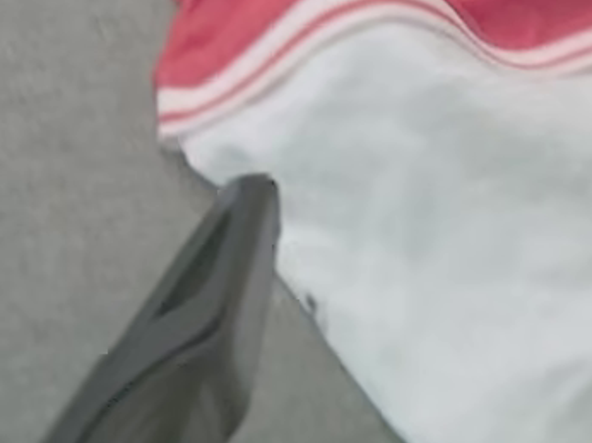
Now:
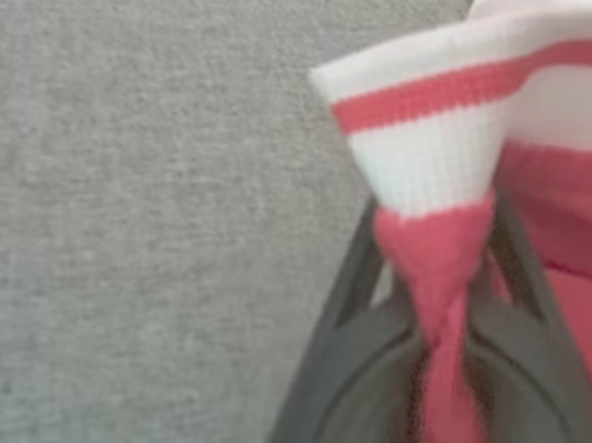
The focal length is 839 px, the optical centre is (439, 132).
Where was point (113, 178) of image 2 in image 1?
out of view
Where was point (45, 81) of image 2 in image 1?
out of view
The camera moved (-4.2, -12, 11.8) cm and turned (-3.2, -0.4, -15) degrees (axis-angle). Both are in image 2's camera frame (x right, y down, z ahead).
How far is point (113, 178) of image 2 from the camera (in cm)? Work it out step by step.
In image 1: out of view, so can't triangulate
Estimated depth ≈ 14.3 cm
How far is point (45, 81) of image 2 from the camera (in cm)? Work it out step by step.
In image 1: out of view, so can't triangulate
Estimated depth ≈ 15.4 cm
